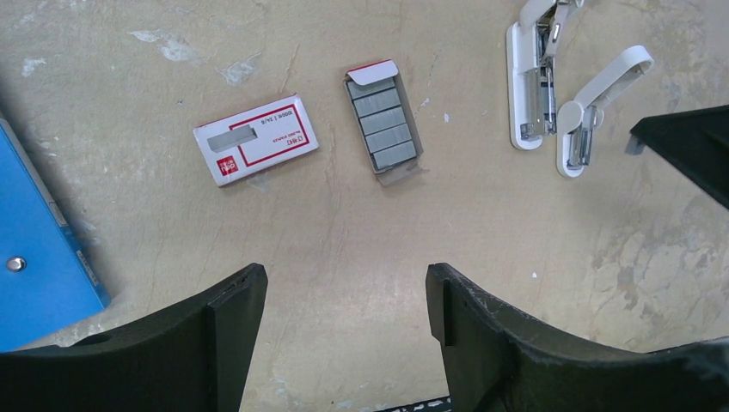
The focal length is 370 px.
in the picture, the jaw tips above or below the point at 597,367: above
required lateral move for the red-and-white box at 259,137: left
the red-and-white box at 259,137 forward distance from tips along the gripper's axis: 4 inches
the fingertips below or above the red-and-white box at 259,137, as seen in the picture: below
